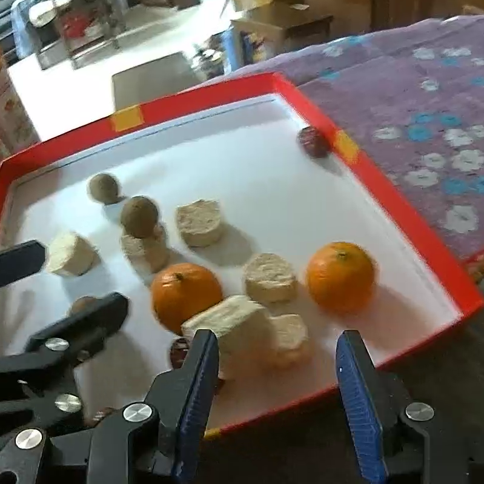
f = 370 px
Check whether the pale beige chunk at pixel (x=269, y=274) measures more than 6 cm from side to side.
no

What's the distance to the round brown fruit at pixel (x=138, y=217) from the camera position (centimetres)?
about 18.2 cm

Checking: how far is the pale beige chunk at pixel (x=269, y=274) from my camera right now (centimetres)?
about 18.1 cm

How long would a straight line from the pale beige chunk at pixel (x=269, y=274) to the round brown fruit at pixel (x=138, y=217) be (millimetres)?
about 73 mm

